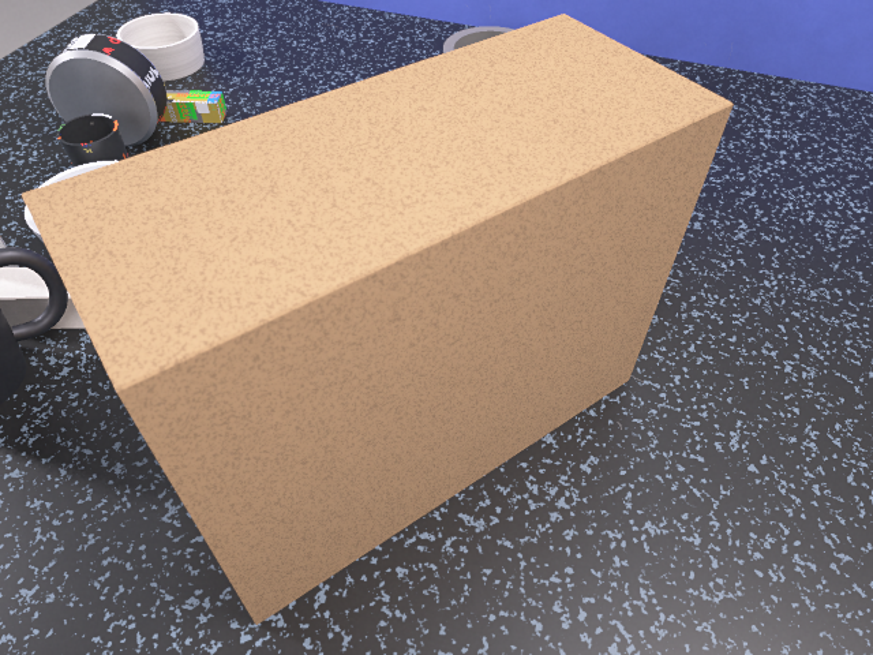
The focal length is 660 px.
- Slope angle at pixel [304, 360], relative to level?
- ~90°
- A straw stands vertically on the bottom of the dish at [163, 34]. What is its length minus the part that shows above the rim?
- ~3 centimeters
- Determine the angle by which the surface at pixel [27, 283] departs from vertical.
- ~90°
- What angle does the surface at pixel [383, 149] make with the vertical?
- ~90°
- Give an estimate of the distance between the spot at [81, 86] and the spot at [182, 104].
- ~8 centimeters
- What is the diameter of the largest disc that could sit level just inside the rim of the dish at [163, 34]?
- ~7 centimeters
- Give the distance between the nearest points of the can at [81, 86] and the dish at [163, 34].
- ~8 centimeters
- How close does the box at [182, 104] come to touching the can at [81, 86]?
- ~1 centimeter
